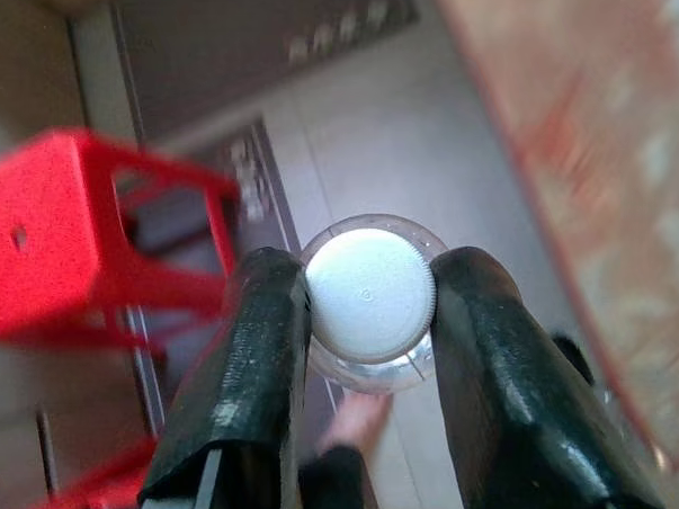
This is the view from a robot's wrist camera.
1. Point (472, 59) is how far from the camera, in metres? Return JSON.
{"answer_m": 0.216}
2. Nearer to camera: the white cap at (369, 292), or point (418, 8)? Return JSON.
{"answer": "white cap at (369, 292)"}
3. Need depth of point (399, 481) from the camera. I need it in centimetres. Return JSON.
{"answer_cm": 86.9}
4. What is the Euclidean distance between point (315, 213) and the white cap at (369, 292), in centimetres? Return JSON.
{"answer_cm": 93.3}
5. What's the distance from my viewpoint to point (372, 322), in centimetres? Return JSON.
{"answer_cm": 9.6}
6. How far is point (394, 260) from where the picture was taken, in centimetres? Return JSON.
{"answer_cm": 9.6}
